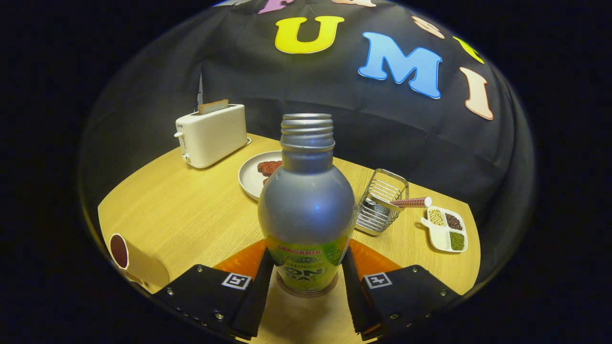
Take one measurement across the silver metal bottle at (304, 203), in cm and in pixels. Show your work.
True span ≈ 5.6 cm
Opposite edges: (258, 216), (352, 190)
Span in pixels = √((352 − 258)² + (216 − 190)²) = 98 px
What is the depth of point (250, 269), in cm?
8.4
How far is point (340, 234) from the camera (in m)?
0.08
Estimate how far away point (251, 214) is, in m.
0.27
